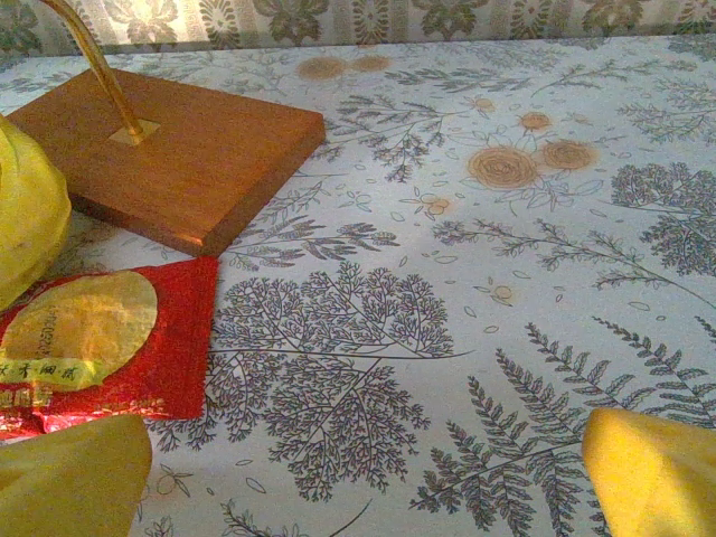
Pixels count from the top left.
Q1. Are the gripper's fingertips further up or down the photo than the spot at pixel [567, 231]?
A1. The gripper's fingertips are further down in the photo.

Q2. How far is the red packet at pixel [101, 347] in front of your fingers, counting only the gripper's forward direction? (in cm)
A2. 7.7 centimetres more.

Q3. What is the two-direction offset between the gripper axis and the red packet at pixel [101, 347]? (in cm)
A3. Shift 10.6 centimetres left and 3.2 centimetres down.

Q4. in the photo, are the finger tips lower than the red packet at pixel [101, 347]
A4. Yes.

